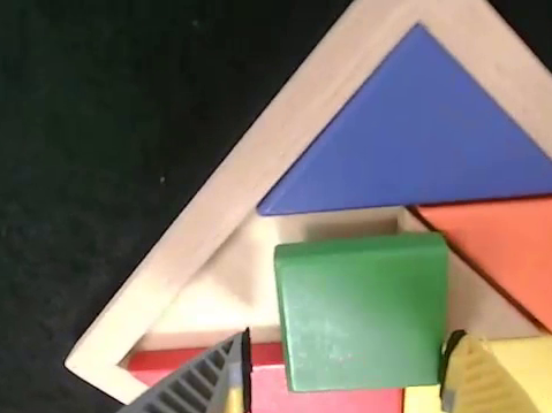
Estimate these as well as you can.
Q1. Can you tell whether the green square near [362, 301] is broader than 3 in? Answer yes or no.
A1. no

